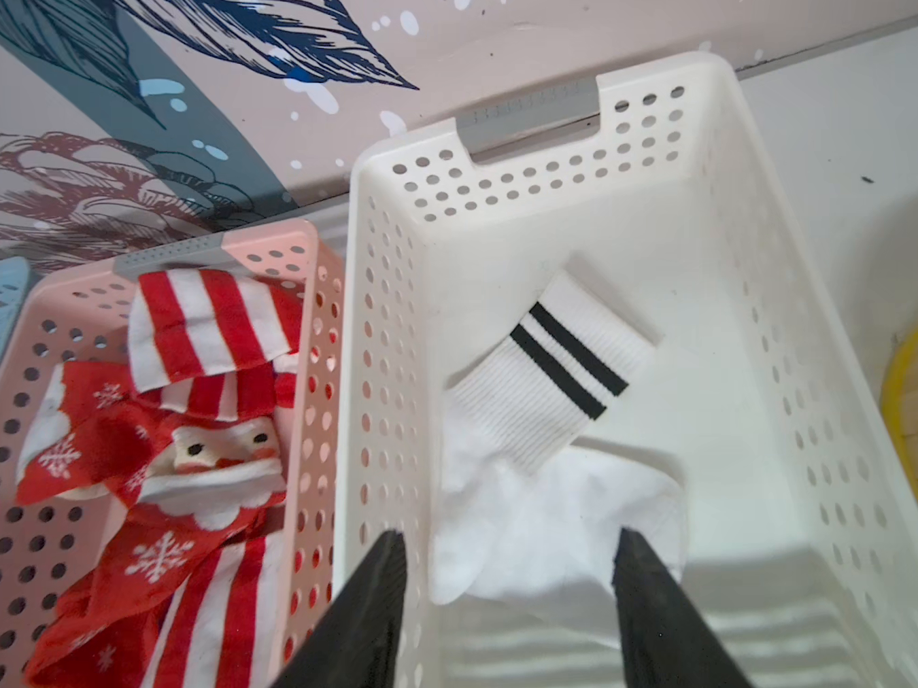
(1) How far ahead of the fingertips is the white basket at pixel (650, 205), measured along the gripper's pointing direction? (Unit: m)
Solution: 0.229
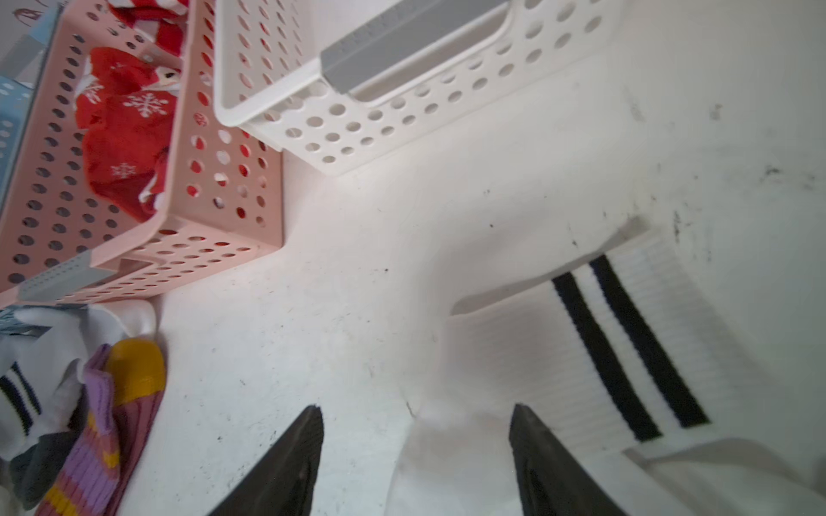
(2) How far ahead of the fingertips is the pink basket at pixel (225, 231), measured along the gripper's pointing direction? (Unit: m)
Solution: 0.098
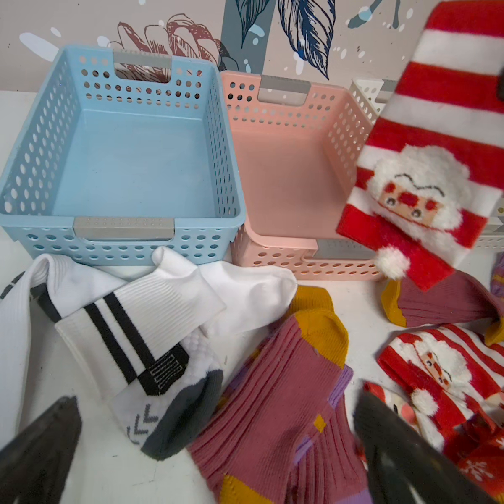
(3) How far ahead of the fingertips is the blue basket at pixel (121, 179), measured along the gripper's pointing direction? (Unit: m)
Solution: 0.304
